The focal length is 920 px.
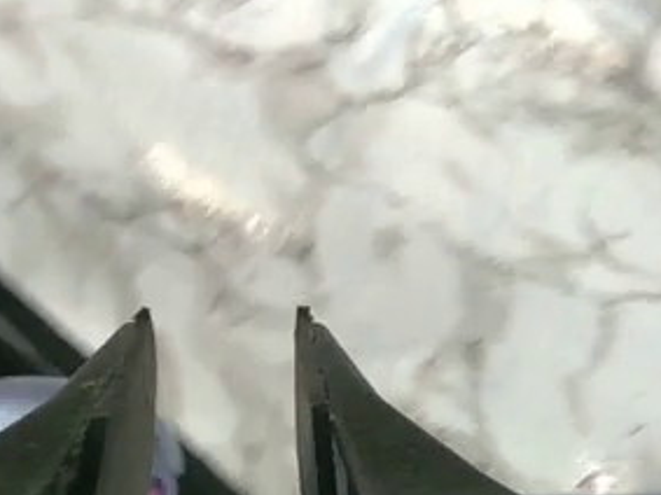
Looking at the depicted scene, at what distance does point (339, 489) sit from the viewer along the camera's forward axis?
0.086 meters

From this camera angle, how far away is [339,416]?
4.01 inches

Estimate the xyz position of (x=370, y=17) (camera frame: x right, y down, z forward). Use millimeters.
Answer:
(17, -103, 410)

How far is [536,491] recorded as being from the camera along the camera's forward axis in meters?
0.397

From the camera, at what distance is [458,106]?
0.399 meters

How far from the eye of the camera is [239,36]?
1.415 feet

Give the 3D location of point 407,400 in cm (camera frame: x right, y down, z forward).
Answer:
(3.4, 6.8, 41.3)

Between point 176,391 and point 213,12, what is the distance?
0.609ft

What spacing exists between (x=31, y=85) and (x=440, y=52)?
0.714 ft

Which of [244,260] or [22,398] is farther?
[244,260]

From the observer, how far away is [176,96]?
0.444 metres

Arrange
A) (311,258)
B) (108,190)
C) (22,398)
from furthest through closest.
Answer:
(108,190) → (311,258) → (22,398)

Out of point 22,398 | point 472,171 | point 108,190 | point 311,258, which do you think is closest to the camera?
point 22,398

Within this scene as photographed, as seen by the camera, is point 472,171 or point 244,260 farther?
point 244,260

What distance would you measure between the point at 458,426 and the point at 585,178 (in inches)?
4.67

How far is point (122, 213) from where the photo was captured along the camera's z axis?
0.457 m

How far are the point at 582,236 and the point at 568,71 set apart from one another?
68 millimetres

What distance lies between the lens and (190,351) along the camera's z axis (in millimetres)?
448

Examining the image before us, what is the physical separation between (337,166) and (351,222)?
0.026 metres

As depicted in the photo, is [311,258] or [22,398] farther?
[311,258]

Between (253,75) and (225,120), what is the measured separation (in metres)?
0.025

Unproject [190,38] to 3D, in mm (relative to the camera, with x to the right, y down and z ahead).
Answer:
(-68, -102, 440)

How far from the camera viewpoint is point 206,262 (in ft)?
1.452
